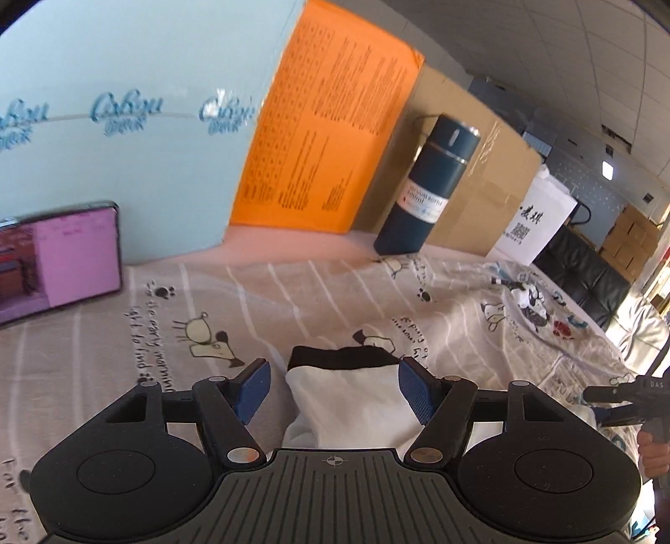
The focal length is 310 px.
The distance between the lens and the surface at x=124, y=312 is 7.6 inches.
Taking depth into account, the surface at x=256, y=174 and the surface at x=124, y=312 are 8.4 inches apart.
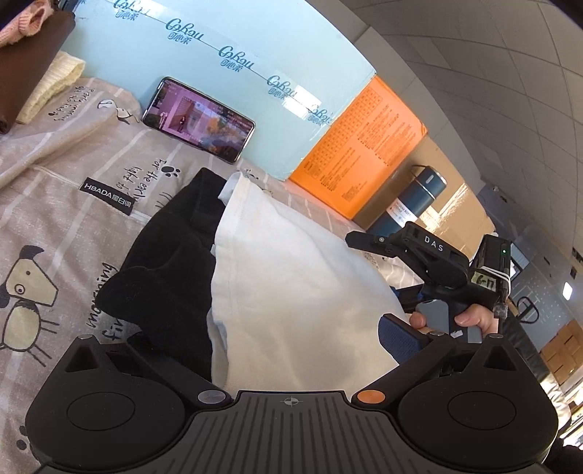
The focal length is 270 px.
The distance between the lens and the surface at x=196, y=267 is 6.5 inches.
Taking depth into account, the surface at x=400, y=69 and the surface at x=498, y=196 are 146.3 inches apart.
